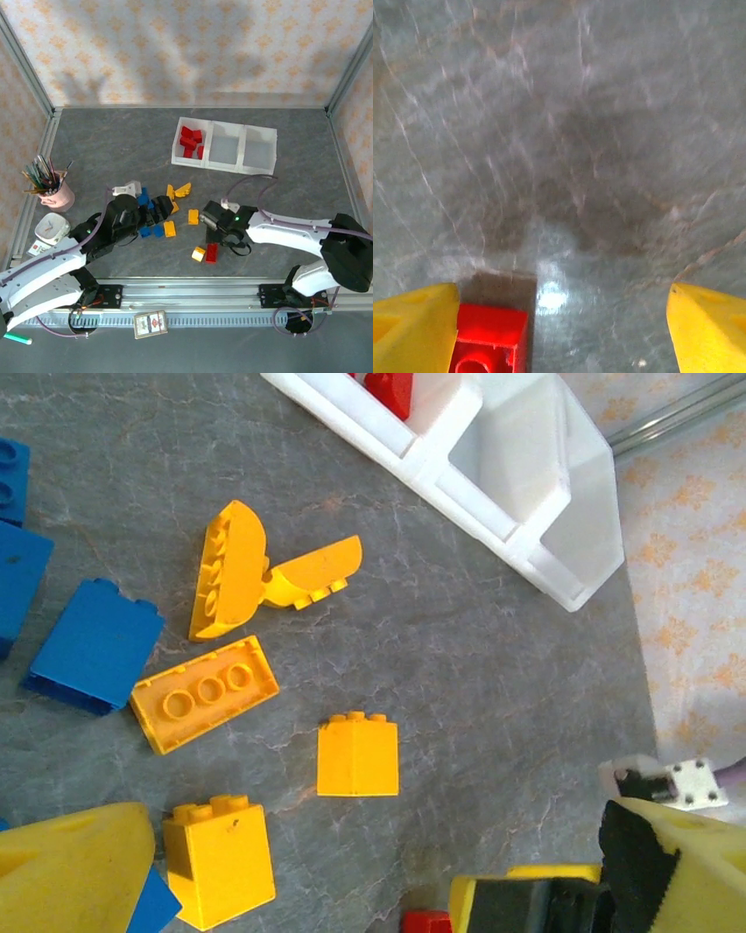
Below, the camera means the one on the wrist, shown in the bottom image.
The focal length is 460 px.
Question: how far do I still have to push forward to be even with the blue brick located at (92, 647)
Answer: around 7.6 centimetres

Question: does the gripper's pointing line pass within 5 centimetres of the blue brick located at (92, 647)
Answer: nope

